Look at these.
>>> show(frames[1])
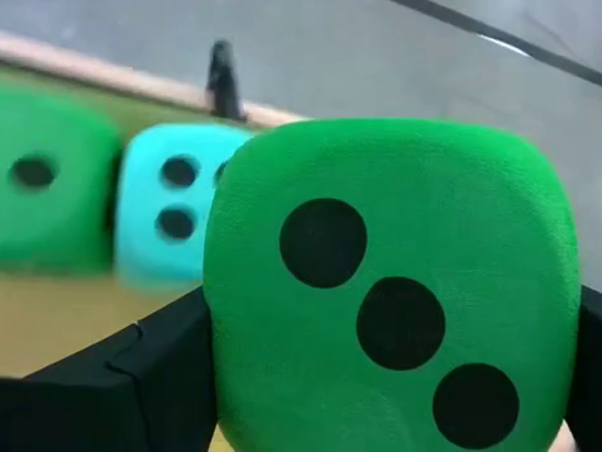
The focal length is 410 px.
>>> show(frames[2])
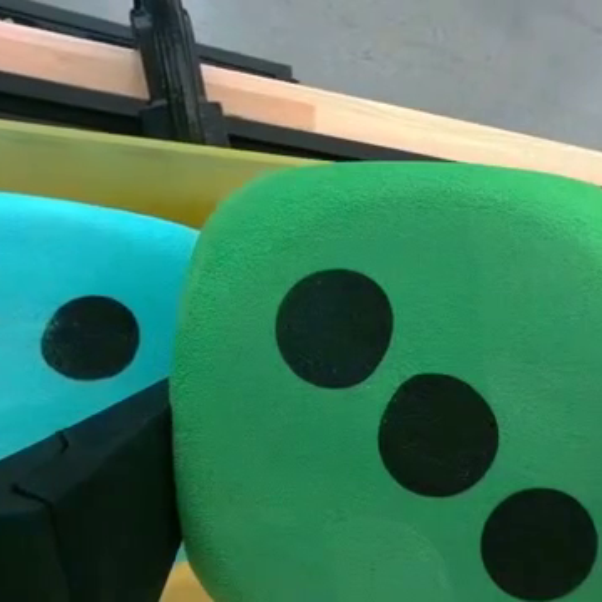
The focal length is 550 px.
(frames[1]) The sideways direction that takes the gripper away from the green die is right.
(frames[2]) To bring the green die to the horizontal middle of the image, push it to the left.
